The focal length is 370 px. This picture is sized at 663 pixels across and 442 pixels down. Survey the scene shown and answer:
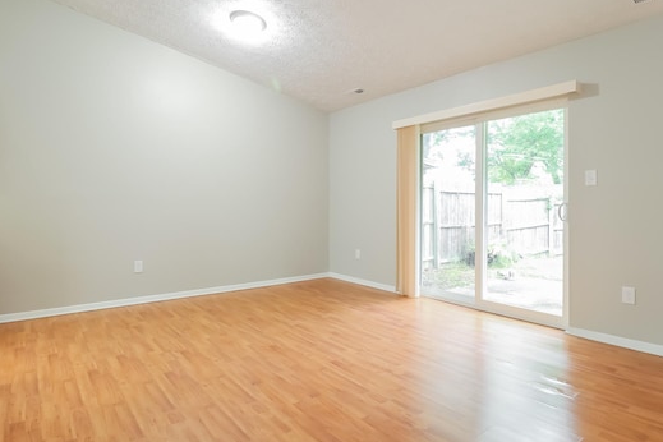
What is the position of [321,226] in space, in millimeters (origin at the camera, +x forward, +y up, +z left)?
(5761, -87, 161)

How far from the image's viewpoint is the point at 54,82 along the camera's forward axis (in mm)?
3660

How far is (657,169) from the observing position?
2823mm

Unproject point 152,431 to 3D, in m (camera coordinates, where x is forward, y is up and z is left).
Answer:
(1.80, -1.02, 0.87)

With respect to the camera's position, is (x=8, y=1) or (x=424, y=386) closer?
(x=424, y=386)

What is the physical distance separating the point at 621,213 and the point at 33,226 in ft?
17.1

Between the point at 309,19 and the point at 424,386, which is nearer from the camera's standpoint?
the point at 424,386

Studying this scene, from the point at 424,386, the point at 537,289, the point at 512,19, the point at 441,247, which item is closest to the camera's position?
the point at 424,386

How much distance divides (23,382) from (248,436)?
1599mm

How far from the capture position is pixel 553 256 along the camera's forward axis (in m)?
3.47

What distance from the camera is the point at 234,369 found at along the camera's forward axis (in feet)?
8.27

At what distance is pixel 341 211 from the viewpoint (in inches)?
222

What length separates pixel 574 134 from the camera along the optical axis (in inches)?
127

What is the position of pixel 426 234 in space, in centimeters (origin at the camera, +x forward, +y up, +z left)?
(466, -16, -116)

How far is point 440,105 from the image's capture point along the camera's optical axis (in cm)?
428

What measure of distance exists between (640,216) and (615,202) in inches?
7.6

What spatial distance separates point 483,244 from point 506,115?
4.32 feet

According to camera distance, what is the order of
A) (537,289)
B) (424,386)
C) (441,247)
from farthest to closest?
(441,247) > (537,289) > (424,386)

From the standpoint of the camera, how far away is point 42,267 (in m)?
3.63

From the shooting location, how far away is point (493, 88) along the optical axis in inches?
148

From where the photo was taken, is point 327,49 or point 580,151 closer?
point 580,151

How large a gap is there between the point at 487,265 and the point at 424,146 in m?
1.62

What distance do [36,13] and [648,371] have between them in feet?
19.4
